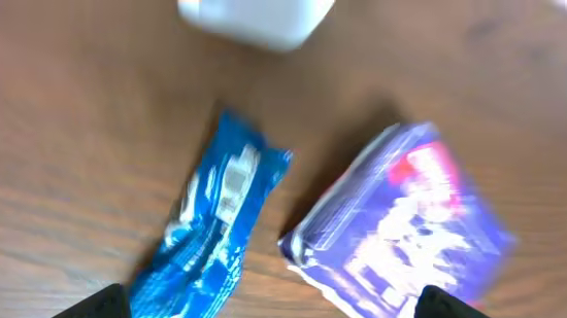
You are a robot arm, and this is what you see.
Question: Copying the photo's arrangement of the purple wrapped pack at x=403, y=237 and the scanner at x=259, y=15 onto a shelf, which side would the purple wrapped pack at x=403, y=237 occupy, left or right?
Answer: right

Question: Which side of the scanner at x=259, y=15, right or left from the camera's view, is nearer to the purple wrapped pack at x=403, y=237 for a hand to reach in?
Answer: right

